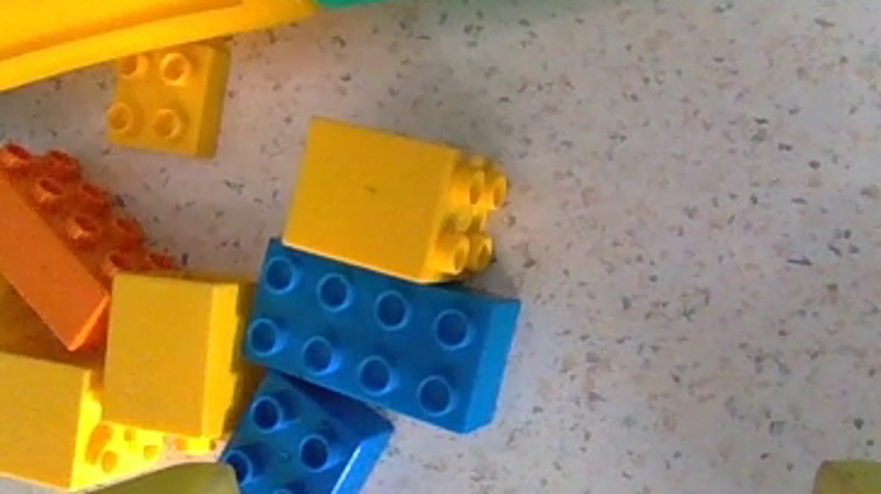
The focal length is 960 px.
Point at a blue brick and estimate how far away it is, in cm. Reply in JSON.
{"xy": [417, 349], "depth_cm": 22.6}
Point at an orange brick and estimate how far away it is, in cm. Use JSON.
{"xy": [37, 220], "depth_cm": 25.2}
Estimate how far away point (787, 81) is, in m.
0.225
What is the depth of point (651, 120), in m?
0.234
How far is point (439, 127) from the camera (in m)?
0.252
